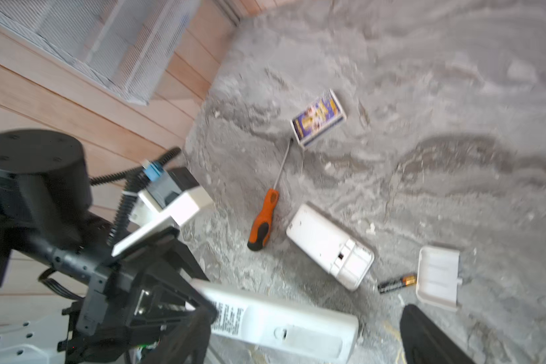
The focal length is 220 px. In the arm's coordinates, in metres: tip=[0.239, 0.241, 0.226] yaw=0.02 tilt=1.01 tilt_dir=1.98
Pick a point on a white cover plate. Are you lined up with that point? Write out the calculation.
White cover plate: at (439, 277)
Where the gripper would land if lowered vertically: (393, 307)
Error right in the image ≈ 0.053 m
Error up in the image ≈ 0.027 m
Image right, in the arm's axes = (cos(yaw), sin(yaw)) = (cos(0.02), sin(0.02)) = (1.000, 0.020)
Image up, in the arm's axes = (-sin(yaw), cos(yaw)) = (-0.020, 1.000)
Move = error right · image right + error up · image up = 0.053 · (1.000, 0.020) + 0.027 · (-0.020, 1.000) = (0.052, 0.028) m
Target = tip + move = (0.239, 0.241) + (0.052, 0.028) = (0.291, 0.269) m
Length of the move = √(0.052² + 0.028²) = 0.059 m
Lined up (within 0.02 m)? 0.059 ≥ 0.02, so no
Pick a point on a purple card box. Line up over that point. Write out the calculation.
Purple card box: at (317, 116)
Where the gripper would land if lowered vertically: (393, 307)
Error right in the image ≈ -0.070 m
Error up in the image ≈ 0.272 m
Image right, in the arm's axes = (cos(yaw), sin(yaw)) = (cos(0.02), sin(0.02)) = (1.000, 0.020)
Image up, in the arm's axes = (-sin(yaw), cos(yaw)) = (-0.020, 1.000)
Move = error right · image right + error up · image up = -0.070 · (1.000, 0.020) + 0.272 · (-0.020, 1.000) = (-0.075, 0.271) m
Target = tip + move = (0.239, 0.241) + (-0.075, 0.271) = (0.164, 0.512) m
Length of the move = √((-0.075)² + 0.271²) = 0.281 m
Already lined up (within 0.02 m)? 0.281 ≥ 0.02, so no
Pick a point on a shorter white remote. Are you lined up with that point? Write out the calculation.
Shorter white remote: at (330, 246)
Where the gripper would land if lowered vertically: (393, 307)
Error right in the image ≈ -0.065 m
Error up in the image ≈ 0.068 m
Image right, in the arm's axes = (cos(yaw), sin(yaw)) = (cos(0.02), sin(0.02)) = (1.000, 0.020)
Image up, in the arm's axes = (-sin(yaw), cos(yaw)) = (-0.020, 1.000)
Move = error right · image right + error up · image up = -0.065 · (1.000, 0.020) + 0.068 · (-0.020, 1.000) = (-0.066, 0.067) m
Target = tip + move = (0.239, 0.241) + (-0.066, 0.067) = (0.173, 0.308) m
Length of the move = √((-0.066)² + 0.067²) = 0.094 m
Lined up (within 0.02 m)? 0.094 ≥ 0.02, so no
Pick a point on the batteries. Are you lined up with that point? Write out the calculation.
Batteries: at (397, 283)
Where the gripper would land if lowered vertically: (393, 307)
Error right in the image ≈ 0.010 m
Error up in the image ≈ 0.024 m
Image right, in the arm's axes = (cos(yaw), sin(yaw)) = (cos(0.02), sin(0.02)) = (1.000, 0.020)
Image up, in the arm's axes = (-sin(yaw), cos(yaw)) = (-0.020, 1.000)
Move = error right · image right + error up · image up = 0.010 · (1.000, 0.020) + 0.024 · (-0.020, 1.000) = (0.010, 0.024) m
Target = tip + move = (0.239, 0.241) + (0.010, 0.024) = (0.249, 0.265) m
Length of the move = √(0.010² + 0.024²) = 0.026 m
Lined up (within 0.02 m)? 0.026 ≥ 0.02, so no
